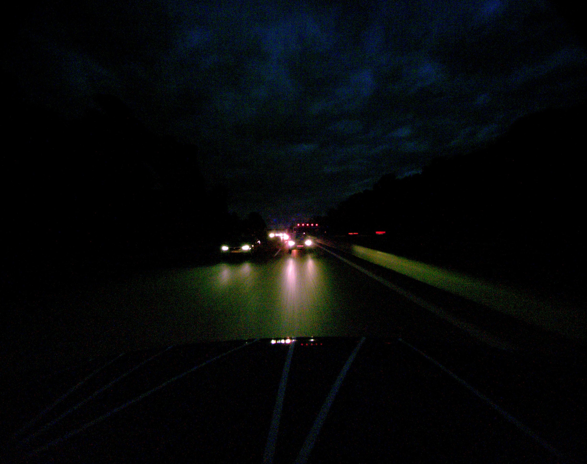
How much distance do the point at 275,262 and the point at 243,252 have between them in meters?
2.57

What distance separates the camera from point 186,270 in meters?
9.73

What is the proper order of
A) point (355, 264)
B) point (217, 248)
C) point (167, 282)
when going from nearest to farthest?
point (167, 282) → point (355, 264) → point (217, 248)

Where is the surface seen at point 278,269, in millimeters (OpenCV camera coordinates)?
(-724, 1601, 9324)

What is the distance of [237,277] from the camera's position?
7.95m

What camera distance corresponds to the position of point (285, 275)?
7994 millimetres

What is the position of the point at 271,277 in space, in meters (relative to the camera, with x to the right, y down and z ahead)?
(-0.88, 1.61, 7.70)

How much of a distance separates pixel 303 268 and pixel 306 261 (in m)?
2.15

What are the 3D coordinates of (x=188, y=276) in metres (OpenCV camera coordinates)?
(-4.30, 1.72, 8.36)

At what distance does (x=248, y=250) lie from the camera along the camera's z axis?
43.2ft

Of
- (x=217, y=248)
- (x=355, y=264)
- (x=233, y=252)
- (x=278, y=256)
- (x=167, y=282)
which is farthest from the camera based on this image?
(x=217, y=248)

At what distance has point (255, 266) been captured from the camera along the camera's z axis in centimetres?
1052

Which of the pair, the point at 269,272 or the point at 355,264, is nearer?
the point at 269,272

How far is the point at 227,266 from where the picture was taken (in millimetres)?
10461

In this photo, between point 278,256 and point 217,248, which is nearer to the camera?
point 278,256

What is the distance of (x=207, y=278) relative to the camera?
7.92m

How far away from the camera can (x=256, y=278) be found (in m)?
7.61

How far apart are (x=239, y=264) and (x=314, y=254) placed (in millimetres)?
5807

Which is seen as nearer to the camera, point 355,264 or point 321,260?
point 355,264

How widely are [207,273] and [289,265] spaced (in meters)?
3.73

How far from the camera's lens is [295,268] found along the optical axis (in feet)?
30.9

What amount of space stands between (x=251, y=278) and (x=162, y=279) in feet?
11.5

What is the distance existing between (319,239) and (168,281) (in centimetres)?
2407
